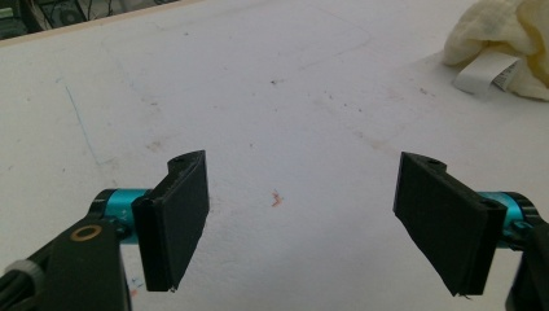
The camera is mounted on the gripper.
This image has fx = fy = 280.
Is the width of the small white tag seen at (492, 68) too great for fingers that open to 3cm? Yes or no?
Yes
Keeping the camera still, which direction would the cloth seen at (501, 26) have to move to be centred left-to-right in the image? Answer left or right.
Left
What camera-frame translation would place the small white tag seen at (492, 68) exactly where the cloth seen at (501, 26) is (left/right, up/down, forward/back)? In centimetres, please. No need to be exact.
Right: 0cm, up: 4cm, back: 0cm
